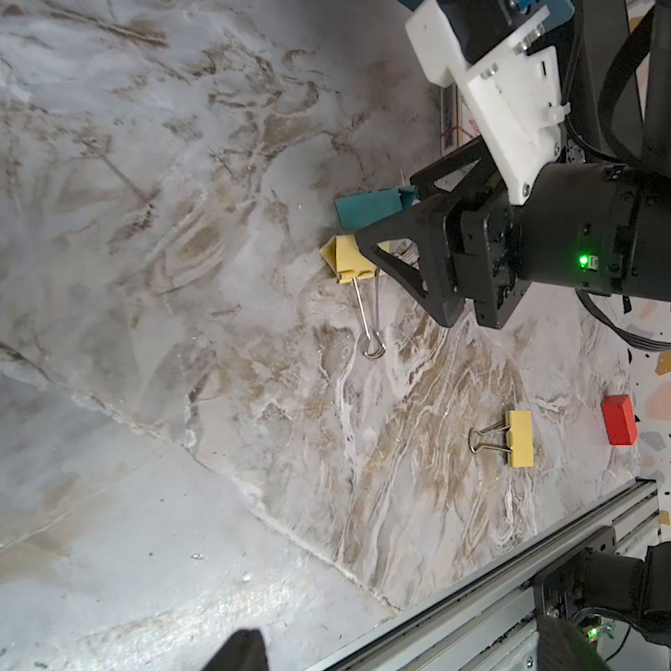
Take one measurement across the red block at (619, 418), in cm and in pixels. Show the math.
True size ~ 6.5 cm
Endpoints: (614, 395), (625, 445)
Apparent size = sqrt((625 - 614)**2 + (445 - 395)**2) = 51 px
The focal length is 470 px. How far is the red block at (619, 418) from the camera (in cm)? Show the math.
Depth = focal length * true size / apparent size = 470 * 6.5 / 51 = 59.9 cm
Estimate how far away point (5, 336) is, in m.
0.19
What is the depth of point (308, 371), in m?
0.29
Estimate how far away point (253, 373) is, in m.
0.27
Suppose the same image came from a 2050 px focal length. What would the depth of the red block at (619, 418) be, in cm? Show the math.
Depth = focal length * true size / apparent size = 2050 * 6.5 / 51 = 261.3 cm
